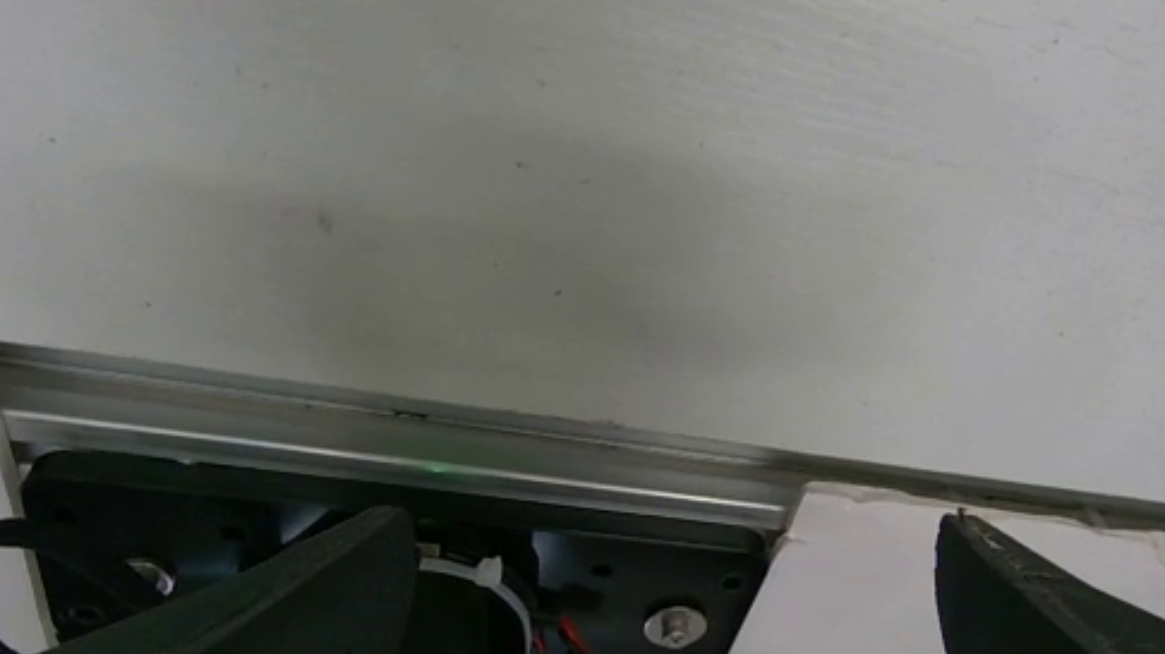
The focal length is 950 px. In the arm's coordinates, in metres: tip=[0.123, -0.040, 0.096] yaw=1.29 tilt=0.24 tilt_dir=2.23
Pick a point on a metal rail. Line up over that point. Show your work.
Metal rail: pixel (63, 401)
Spot straight below the gripper: (629, 257)
Gap right in the picture: about -0.140 m
Gap up in the picture: about -0.031 m
Picture right, in the arm's axes = (cos(yaw), sin(yaw)) = (cos(1.29), sin(1.29)) = (0.277, 0.961)
Picture up, in the arm's axes = (-sin(yaw), cos(yaw)) = (-0.961, 0.277)
Move = gap right * picture right + gap up * picture up = -0.140 * (0.277, 0.961) + (-0.031) * (-0.961, 0.277) = (-0.009, -0.143) m
New position = tip + move = (0.123, -0.040) + (-0.009, -0.143) = (0.114, -0.183) m
Distance to move = sqrt((-0.009)^2 + (-0.143)^2) = 0.143 m
Already lined up (within 0.02 m)? 0.143 >= 0.02, so no
